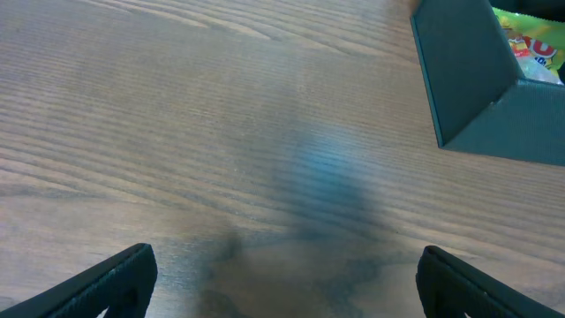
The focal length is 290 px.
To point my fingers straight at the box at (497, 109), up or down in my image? It's up.
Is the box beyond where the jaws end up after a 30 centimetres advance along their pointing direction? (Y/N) N
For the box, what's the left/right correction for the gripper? That's 14.8 centimetres to the right.
